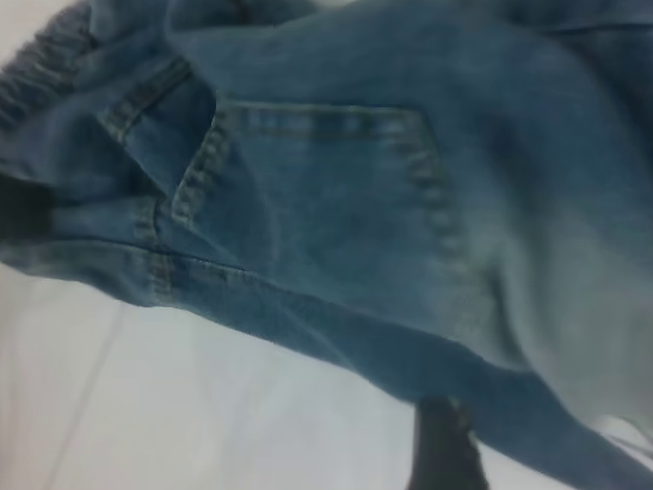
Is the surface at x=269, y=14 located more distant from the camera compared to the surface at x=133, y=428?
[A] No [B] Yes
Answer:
A
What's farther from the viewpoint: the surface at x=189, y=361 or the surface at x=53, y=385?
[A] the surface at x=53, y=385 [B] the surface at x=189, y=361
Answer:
A
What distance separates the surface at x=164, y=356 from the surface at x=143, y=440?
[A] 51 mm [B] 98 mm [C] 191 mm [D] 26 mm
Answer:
A
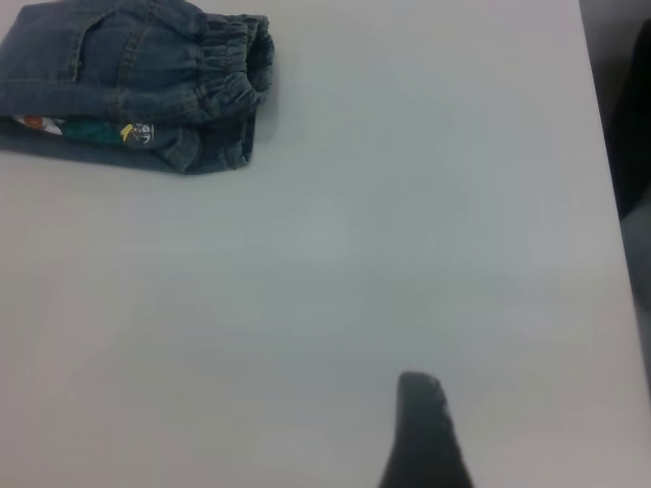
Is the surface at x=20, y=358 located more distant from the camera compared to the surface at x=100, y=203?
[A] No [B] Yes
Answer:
A
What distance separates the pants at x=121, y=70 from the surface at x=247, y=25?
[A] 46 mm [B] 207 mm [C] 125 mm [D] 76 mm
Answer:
C
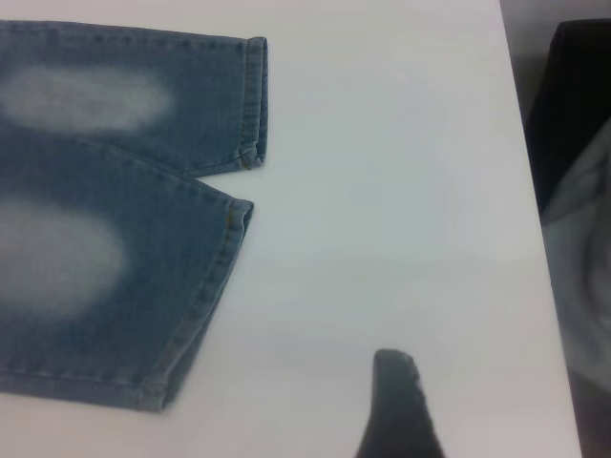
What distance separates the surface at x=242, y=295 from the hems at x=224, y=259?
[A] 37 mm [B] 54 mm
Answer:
A
